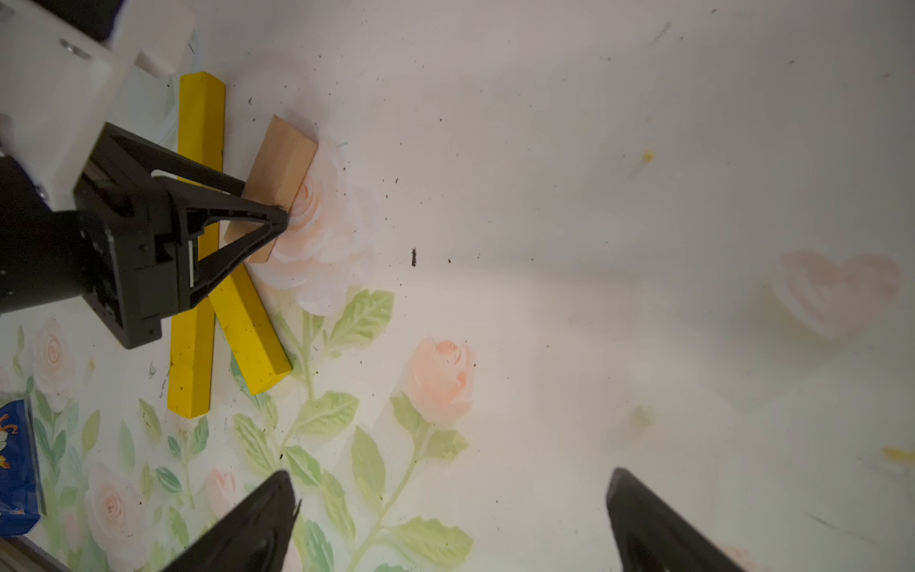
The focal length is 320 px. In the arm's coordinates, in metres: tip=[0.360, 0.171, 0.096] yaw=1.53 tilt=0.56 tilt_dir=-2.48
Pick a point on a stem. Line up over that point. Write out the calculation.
Stem: pixel (417, 442)
Spot straight below the gripper: (511, 388)
Error right in the picture ≈ -0.058 m
Error up in the picture ≈ -0.038 m
Picture right, in the arm's axes = (cos(yaw), sin(yaw)) = (cos(1.53), sin(1.53)) = (0.041, 0.999)
Picture up, in the arm's axes = (-sin(yaw), cos(yaw)) = (-0.999, 0.041)
Move = error right * picture right + error up * picture up = -0.058 * (0.041, 0.999) + (-0.038) * (-0.999, 0.041) = (0.036, -0.059) m
New position = tip + move = (0.360, 0.171) + (0.036, -0.059) = (0.396, 0.112) m
Length of the move = sqrt(0.036^2 + (-0.059)^2) = 0.069 m
Lined up already (within 0.02 m)? 0.069 >= 0.02, so no
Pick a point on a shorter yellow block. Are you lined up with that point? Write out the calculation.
Shorter yellow block: pixel (246, 324)
Spot straight below the gripper: (511, 388)
Error right in the picture ≈ -0.187 m
Error up in the picture ≈ 0.026 m
Picture right, in the arm's axes = (cos(yaw), sin(yaw)) = (cos(1.53), sin(1.53)) = (0.041, 0.999)
Picture up, in the arm's axes = (-sin(yaw), cos(yaw)) = (-0.999, 0.041)
Move = error right * picture right + error up * picture up = -0.187 * (0.041, 0.999) + 0.026 * (-0.999, 0.041) = (-0.034, -0.186) m
New position = tip + move = (0.360, 0.171) + (-0.034, -0.186) = (0.326, -0.015) m
Length of the move = sqrt((-0.034)^2 + (-0.186)^2) = 0.189 m
Lined up (within 0.02 m)? 0.189 >= 0.02, so no
